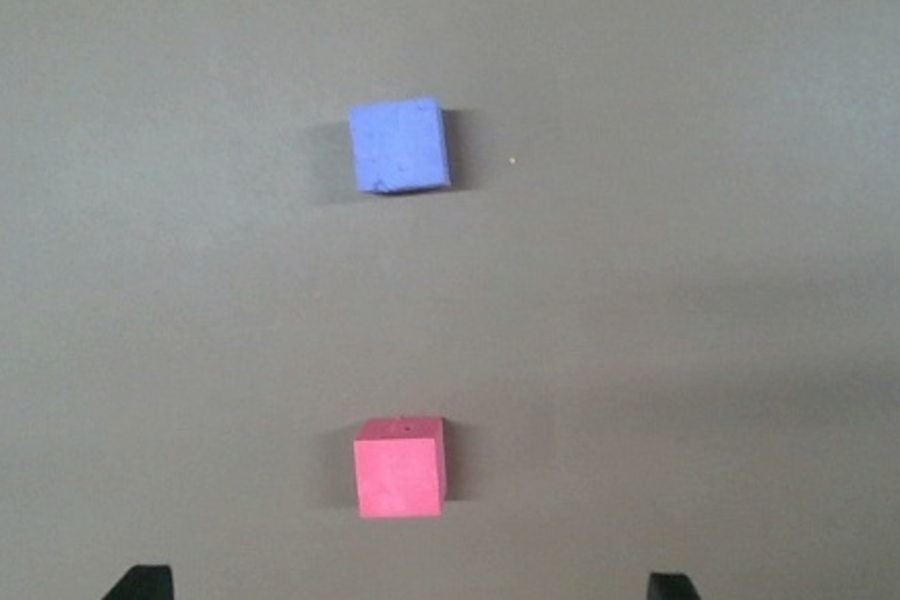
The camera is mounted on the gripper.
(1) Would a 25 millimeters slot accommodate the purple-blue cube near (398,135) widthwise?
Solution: No.
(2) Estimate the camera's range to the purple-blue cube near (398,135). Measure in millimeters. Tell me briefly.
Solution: Looks like 555 millimeters.
